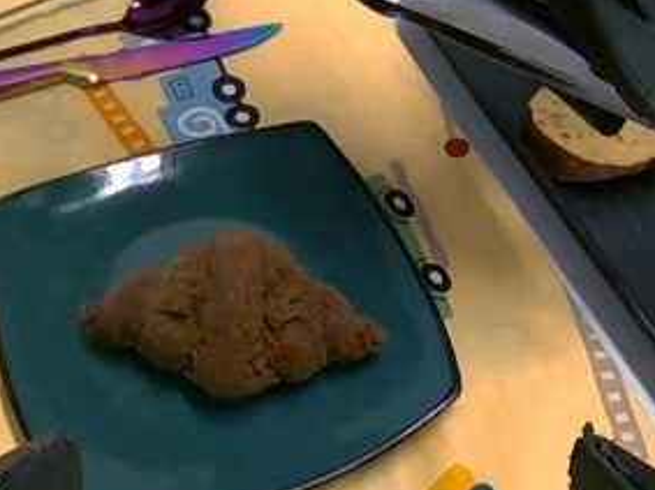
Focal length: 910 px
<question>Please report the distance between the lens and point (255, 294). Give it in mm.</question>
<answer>About 363mm.</answer>
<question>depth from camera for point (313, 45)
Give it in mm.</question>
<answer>It's roughly 530mm from the lens.</answer>
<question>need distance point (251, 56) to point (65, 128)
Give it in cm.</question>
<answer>I'd say 11.0cm.</answer>
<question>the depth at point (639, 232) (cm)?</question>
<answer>Roughly 46.8cm.</answer>
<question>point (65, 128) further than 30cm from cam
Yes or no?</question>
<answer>yes</answer>
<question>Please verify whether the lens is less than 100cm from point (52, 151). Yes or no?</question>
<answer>yes</answer>
